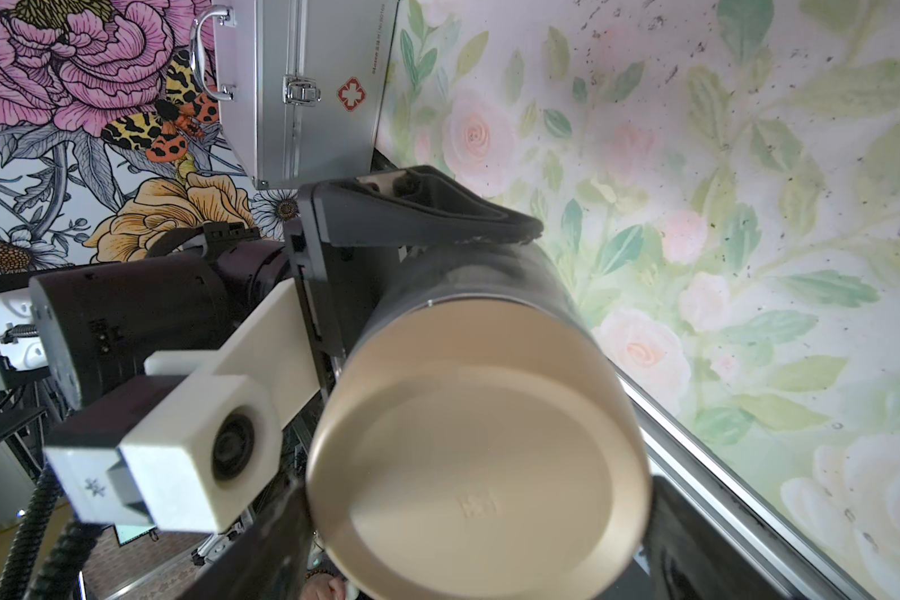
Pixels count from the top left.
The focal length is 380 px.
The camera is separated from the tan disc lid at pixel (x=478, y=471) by 8 centimetres.
